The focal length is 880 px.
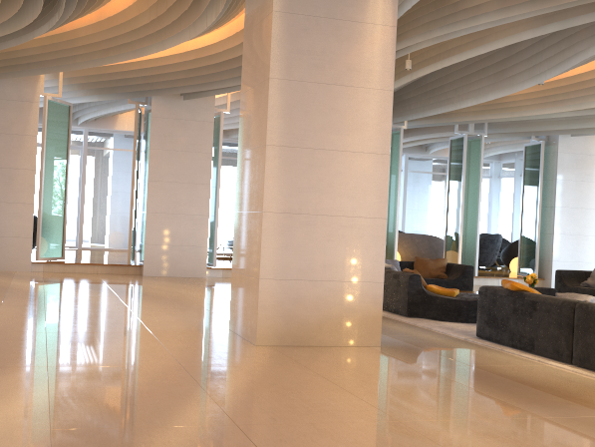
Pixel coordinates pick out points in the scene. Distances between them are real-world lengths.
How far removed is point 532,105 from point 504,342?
8.88 m

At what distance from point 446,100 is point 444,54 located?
179 inches

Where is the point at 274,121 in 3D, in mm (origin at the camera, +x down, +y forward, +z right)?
(-954, 8279, -212)

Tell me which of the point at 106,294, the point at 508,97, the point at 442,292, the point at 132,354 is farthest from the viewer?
the point at 508,97

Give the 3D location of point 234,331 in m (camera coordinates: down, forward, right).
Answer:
(1.12, 9.17, -0.65)

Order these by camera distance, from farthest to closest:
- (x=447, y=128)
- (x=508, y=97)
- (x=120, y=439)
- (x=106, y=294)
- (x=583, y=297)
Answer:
(x=447, y=128), (x=508, y=97), (x=106, y=294), (x=583, y=297), (x=120, y=439)

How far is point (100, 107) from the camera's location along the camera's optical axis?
67.6ft

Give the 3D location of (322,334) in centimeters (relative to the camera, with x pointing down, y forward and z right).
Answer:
(106, 844, 24)

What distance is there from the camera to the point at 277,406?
5.55 metres

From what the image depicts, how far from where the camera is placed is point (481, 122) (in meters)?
18.5

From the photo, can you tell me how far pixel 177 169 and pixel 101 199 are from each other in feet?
25.5

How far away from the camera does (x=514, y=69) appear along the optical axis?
13649 millimetres

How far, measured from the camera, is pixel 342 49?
8.46 m

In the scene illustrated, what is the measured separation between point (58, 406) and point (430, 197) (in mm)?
22982

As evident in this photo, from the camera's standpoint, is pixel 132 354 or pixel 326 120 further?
pixel 326 120

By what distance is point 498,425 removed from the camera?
207 inches

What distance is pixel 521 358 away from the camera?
820 centimetres

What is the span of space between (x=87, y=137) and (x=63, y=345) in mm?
17433

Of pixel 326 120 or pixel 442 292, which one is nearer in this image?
pixel 326 120

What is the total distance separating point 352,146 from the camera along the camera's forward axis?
8.50m

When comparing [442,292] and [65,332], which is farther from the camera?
[442,292]

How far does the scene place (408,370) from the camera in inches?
283

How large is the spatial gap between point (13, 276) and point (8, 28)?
520 cm
